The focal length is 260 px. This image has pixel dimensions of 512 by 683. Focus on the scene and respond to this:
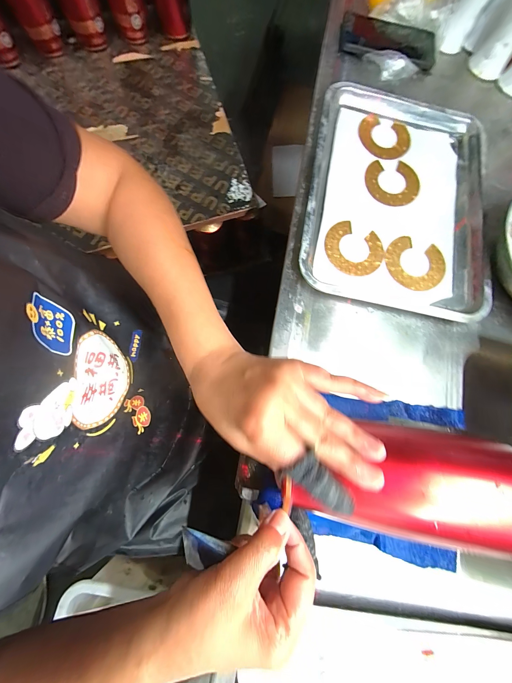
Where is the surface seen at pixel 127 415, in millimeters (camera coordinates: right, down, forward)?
(-128, 74, 256)

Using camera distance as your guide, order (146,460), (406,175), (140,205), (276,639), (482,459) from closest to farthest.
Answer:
(276,639), (482,459), (140,205), (146,460), (406,175)

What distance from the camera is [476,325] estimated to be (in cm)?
34.9

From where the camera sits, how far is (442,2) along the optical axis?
1.438 ft

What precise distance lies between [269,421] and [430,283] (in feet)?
1.04

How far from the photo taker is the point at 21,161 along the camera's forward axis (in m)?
0.17

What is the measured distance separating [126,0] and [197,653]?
40.31 inches

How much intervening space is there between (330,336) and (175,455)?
0.26 meters

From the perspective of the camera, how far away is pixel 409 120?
0.41m

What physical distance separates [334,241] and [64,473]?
0.38 m

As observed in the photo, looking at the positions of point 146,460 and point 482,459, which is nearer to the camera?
point 482,459

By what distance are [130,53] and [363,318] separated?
32.36 inches

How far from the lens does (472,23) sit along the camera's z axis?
1.444 ft

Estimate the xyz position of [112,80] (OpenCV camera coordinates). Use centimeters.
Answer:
(-33.1, -60.1, 59.1)

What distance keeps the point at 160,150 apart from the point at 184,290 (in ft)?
1.61

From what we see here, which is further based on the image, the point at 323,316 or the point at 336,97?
the point at 336,97

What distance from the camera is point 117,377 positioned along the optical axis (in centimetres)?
25.0

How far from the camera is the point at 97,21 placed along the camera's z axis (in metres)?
0.55

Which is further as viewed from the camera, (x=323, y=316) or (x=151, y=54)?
(x=151, y=54)

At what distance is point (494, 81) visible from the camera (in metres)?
0.47

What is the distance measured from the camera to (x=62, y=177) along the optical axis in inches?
7.71

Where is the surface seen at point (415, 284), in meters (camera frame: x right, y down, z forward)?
(0.214, -0.076, 0.345)

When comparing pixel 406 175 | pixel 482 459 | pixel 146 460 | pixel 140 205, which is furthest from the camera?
pixel 406 175
